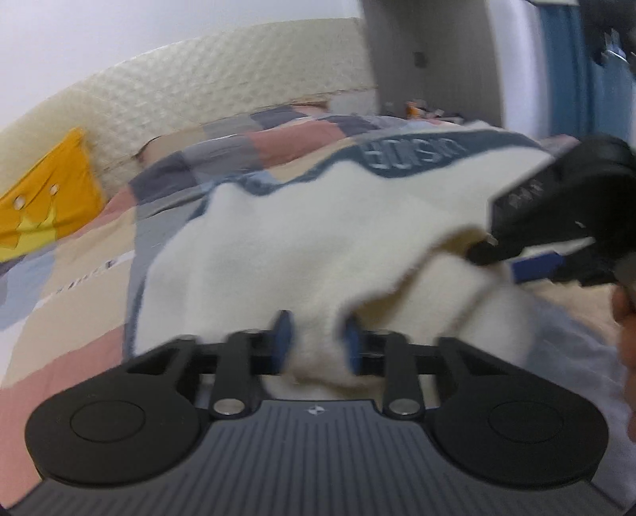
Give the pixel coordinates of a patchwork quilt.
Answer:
(80, 278)

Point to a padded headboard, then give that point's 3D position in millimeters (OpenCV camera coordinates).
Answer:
(198, 104), at (-449, -541, 937)

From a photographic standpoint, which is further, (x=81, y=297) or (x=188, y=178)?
(x=188, y=178)

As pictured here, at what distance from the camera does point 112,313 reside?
280 mm

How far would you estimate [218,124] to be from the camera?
2.941 feet

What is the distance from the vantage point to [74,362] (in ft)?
0.71

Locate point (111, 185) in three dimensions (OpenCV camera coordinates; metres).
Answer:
(-0.744, -0.235, 0.860)

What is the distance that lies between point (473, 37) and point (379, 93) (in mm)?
618

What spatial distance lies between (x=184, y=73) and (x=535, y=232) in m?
1.16

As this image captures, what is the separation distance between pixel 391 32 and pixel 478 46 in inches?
17.95

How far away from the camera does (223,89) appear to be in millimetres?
964

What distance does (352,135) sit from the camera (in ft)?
2.70

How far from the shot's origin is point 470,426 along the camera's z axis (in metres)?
0.05

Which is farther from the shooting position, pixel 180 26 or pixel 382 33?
pixel 382 33

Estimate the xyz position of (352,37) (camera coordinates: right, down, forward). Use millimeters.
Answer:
(146, -991, 1121)

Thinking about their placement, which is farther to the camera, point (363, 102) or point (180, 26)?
point (363, 102)

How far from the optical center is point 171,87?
87.1cm

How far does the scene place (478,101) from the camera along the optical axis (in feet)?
4.09

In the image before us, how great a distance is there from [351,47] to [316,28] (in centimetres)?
18.9
